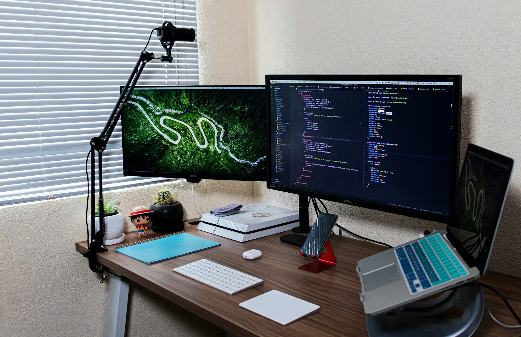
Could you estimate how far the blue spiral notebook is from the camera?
1.80 m

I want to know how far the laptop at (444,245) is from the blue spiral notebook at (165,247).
0.80 m

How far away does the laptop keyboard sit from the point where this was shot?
1.28 m

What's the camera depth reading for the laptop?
1.32 m

